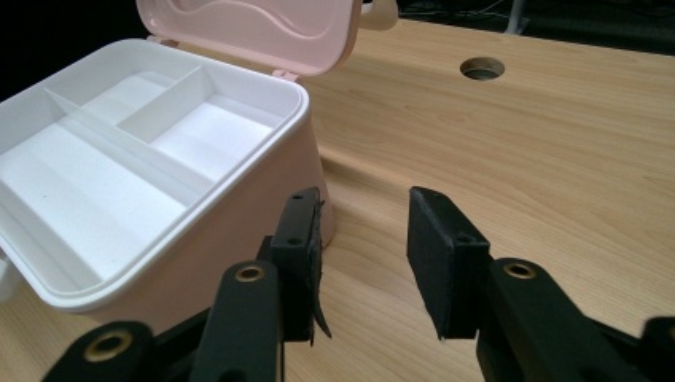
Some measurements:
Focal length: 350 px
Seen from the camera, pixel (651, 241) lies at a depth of 9.7 inches.
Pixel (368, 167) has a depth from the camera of 13.1 inches.
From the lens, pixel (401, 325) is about 9.4 inches away.
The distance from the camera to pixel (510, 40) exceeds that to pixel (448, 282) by 14.1 inches.
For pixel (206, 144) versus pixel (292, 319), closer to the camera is pixel (292, 319).
